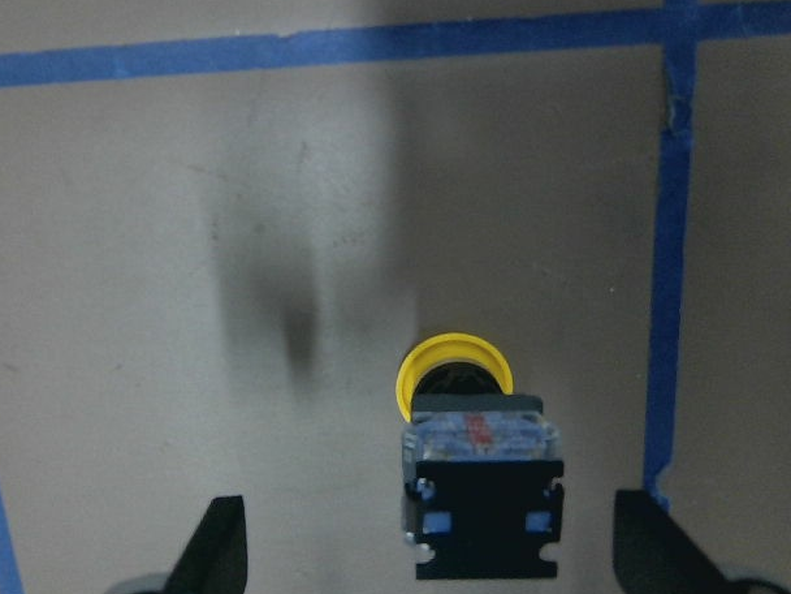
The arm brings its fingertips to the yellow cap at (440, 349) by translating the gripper one centimetre right, three centimetres up and four centimetres forward.
